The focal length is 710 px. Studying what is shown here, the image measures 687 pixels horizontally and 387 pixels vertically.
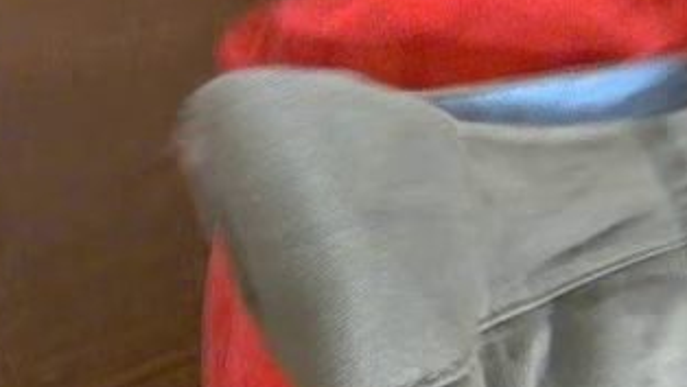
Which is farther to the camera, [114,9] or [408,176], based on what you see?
[114,9]

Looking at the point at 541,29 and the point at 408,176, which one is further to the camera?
the point at 541,29

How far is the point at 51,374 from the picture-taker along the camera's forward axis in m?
0.162

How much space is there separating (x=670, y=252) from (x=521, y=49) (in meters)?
0.067

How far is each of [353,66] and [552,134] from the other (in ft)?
0.174

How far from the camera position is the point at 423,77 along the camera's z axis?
0.578ft

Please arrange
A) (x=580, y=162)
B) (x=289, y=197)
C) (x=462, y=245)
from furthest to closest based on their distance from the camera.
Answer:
(x=580, y=162), (x=462, y=245), (x=289, y=197)

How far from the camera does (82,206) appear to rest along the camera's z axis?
0.176 meters

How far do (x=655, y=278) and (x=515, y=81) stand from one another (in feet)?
0.209

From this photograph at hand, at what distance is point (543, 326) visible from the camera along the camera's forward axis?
16.3 centimetres

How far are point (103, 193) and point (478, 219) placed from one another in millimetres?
88

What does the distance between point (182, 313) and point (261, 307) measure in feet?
0.182

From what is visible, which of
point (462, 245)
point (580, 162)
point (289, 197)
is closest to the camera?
point (289, 197)

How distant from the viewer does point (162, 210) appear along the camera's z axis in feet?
0.598

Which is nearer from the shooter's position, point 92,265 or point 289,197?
point 289,197

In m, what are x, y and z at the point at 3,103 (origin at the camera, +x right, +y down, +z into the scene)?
(-0.076, -0.020, 0.176)

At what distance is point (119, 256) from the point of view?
0.175 m

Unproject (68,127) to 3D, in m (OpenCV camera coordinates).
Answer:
(-0.063, -0.015, 0.180)

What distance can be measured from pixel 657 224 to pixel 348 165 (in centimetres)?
9.3

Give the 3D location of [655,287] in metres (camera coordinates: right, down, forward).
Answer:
(0.082, 0.025, 0.176)

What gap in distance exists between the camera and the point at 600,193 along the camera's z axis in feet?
0.581

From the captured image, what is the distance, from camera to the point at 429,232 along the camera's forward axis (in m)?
0.147

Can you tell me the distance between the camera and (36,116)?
17.8 cm
